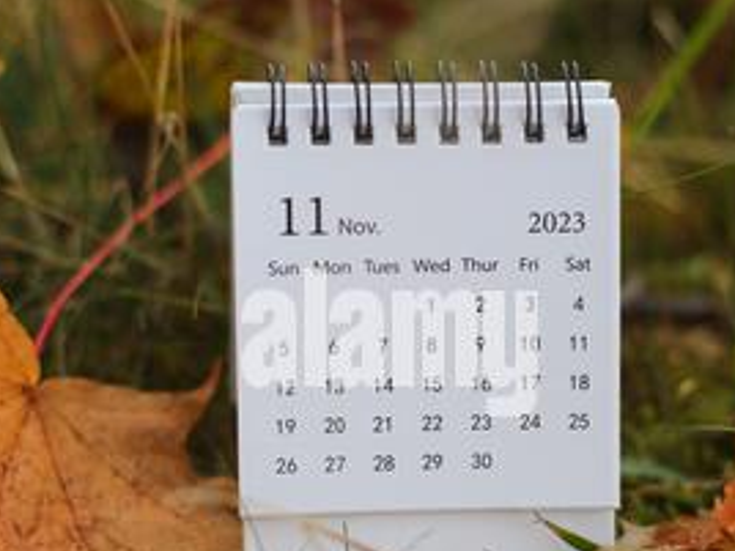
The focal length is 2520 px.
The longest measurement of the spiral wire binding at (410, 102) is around 6 centimetres.
